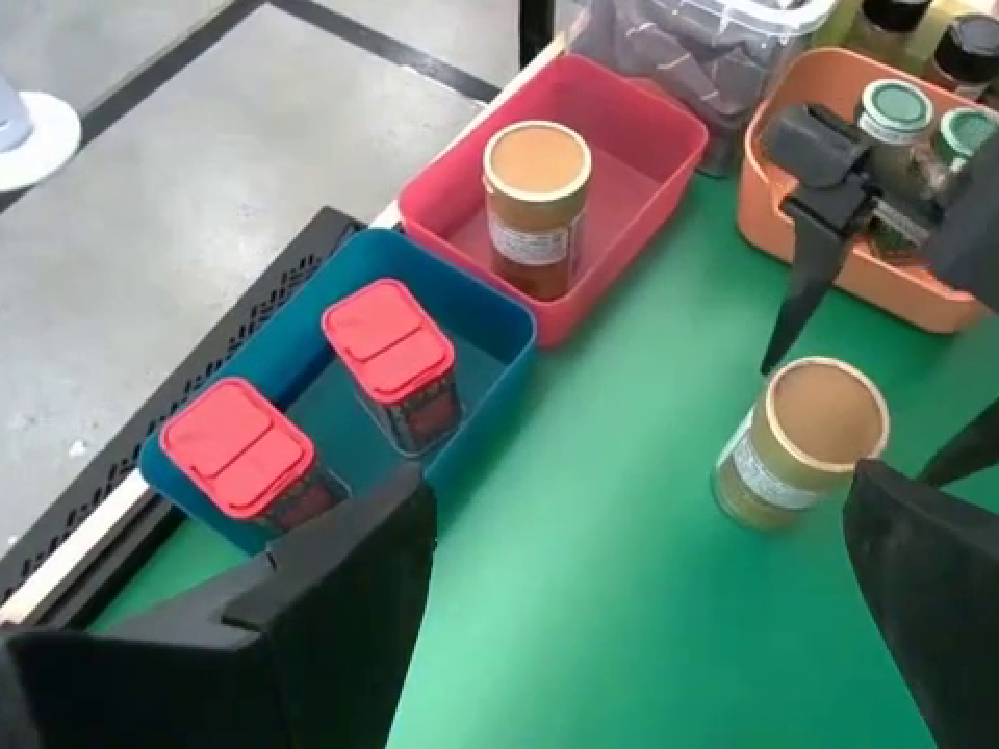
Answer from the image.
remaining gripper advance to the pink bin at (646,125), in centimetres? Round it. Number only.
42

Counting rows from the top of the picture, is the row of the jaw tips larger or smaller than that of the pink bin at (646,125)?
larger

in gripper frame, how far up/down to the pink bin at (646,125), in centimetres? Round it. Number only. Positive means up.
+6

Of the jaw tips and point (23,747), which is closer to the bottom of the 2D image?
point (23,747)

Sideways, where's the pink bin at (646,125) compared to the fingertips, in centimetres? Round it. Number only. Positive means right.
+4

